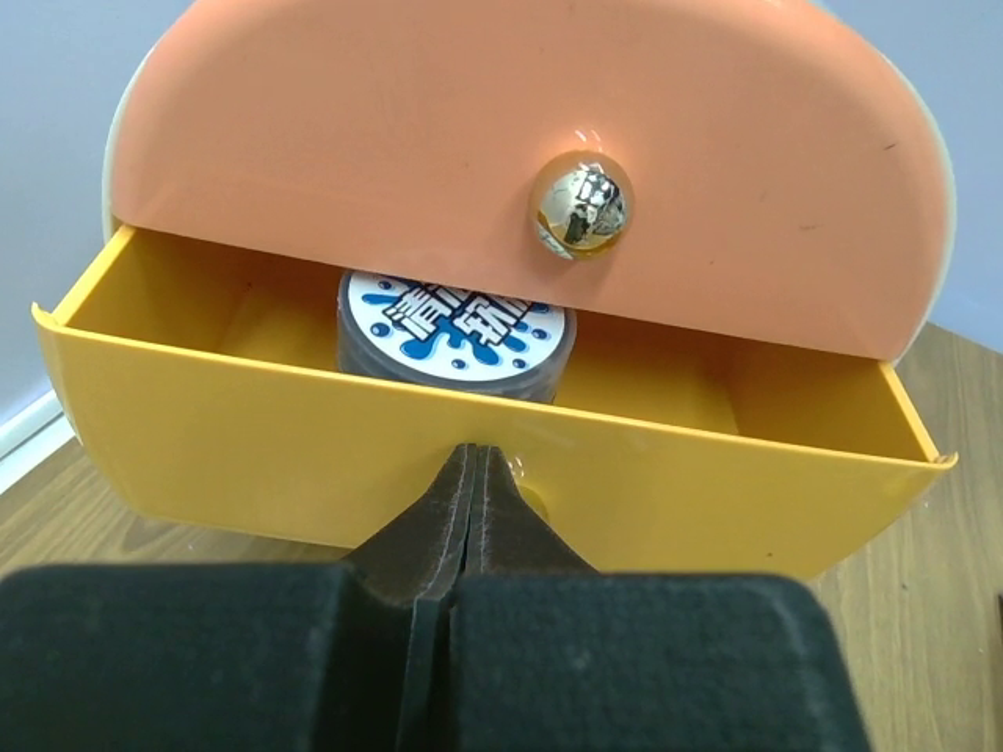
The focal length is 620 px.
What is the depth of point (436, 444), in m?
0.144
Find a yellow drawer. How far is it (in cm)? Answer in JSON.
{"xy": [235, 423], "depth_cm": 14.2}
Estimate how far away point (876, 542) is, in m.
0.357
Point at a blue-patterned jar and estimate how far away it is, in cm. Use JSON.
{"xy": [455, 326], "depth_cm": 15.4}
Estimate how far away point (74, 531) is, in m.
0.267
